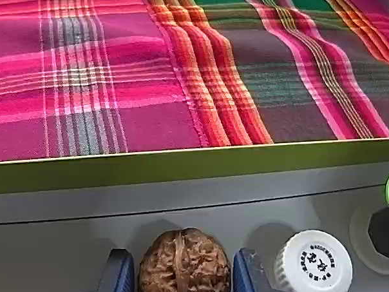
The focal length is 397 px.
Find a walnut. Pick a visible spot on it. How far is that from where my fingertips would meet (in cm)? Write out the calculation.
Where the fingertips would meet: pixel (181, 263), depth ≈ 13.1 cm
Walnut: pixel (183, 284), depth ≈ 10.6 cm
Forward = object depth − fingertip depth = 10.6 − 13.1 = -2.5 cm
Right of the fingertips ≈ 0.1 cm
Down from the fingertips ≈ 0.0 cm
Straight-line distance = √(forward² + right² + down²) = √((-2.5)² + 0.1² + 0.0²) = 2.5 cm
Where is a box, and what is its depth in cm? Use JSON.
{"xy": [3, 176], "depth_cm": 11.0}
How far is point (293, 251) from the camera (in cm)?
12.2
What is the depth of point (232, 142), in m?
0.171
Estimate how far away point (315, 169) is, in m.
0.142
